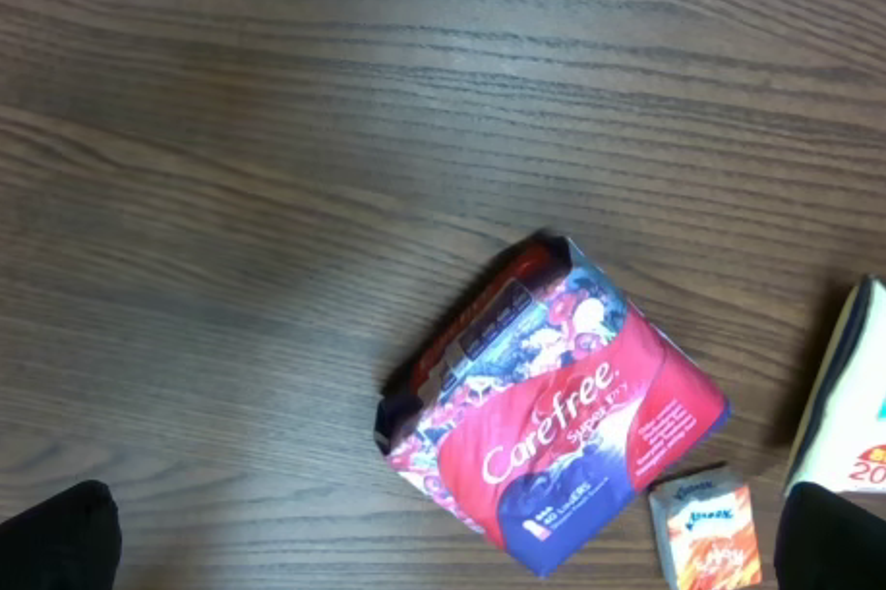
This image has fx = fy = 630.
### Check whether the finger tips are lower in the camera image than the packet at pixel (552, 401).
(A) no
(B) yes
B

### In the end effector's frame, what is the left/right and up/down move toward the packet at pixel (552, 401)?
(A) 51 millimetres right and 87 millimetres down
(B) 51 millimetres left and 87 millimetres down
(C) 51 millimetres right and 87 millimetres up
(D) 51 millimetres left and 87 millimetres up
A

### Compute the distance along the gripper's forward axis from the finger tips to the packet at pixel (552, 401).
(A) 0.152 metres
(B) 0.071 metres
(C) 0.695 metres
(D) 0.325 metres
A

